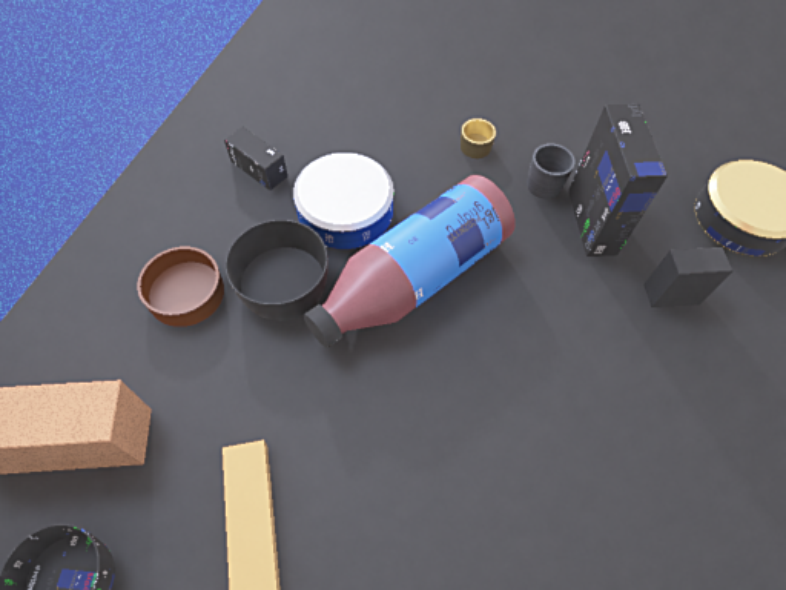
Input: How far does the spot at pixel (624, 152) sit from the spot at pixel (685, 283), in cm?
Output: 11
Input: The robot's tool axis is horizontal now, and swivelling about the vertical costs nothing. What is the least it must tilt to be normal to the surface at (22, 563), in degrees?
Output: 7
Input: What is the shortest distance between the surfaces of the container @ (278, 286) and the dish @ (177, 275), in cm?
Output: 1
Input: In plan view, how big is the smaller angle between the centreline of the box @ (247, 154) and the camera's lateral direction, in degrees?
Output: 41
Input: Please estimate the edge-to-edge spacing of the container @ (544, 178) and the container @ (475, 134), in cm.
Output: 4
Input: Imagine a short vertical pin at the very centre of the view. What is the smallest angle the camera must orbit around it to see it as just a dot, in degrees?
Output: 30
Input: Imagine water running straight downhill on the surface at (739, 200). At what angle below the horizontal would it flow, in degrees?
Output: 0
